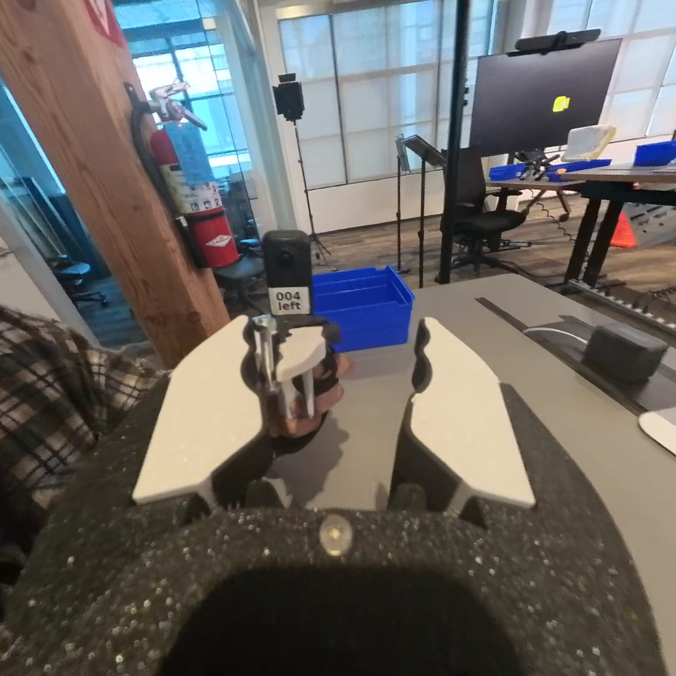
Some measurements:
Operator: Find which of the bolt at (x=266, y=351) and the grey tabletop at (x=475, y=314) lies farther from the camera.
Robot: The grey tabletop.
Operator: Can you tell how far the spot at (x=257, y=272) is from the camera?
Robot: About 238.5 cm.
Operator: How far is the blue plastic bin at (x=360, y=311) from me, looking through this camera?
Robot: About 51.0 cm.
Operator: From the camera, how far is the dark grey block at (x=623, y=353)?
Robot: About 40.9 cm.
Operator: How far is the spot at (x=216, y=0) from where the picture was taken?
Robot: About 300.3 cm.
